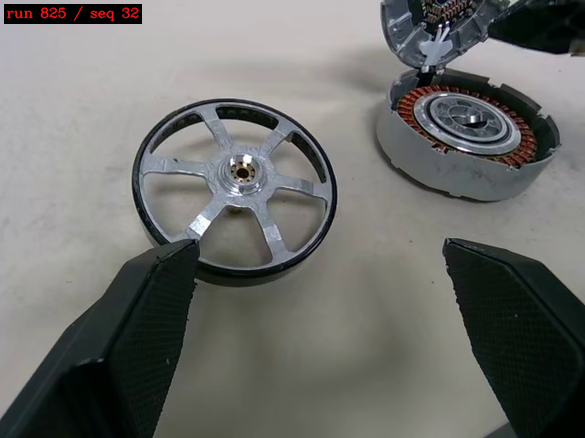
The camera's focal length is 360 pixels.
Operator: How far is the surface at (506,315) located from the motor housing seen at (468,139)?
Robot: About 13 centimetres.
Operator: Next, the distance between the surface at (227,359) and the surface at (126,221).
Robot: About 8 centimetres.
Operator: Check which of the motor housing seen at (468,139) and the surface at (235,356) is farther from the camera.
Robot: The motor housing seen at (468,139).
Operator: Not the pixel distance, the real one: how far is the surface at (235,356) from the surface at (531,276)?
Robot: About 9 centimetres.
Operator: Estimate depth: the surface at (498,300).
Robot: About 8 centimetres.
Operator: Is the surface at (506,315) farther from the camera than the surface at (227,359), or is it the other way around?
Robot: The surface at (227,359).
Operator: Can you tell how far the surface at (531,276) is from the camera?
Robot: About 7 centimetres.
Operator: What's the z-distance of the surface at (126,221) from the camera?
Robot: About 15 centimetres.
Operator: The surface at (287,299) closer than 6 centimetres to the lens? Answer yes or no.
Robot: No.
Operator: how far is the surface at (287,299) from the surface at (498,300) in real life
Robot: About 7 centimetres.
